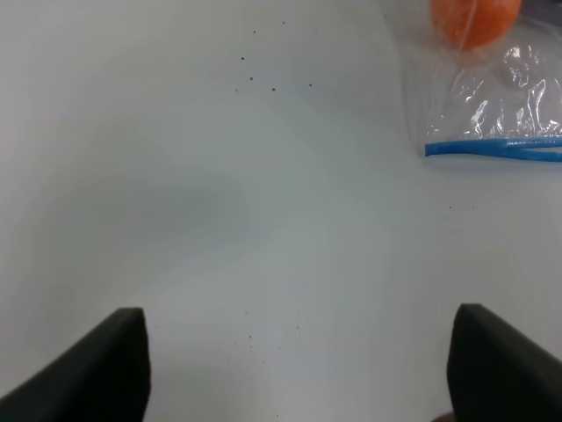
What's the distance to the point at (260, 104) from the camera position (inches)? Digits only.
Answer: 19
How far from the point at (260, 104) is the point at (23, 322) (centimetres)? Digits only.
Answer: 26
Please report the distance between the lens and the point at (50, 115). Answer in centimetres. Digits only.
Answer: 48
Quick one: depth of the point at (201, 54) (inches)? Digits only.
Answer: 20
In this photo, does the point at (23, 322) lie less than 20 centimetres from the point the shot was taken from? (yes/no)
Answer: No
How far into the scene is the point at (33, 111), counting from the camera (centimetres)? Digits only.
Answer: 48
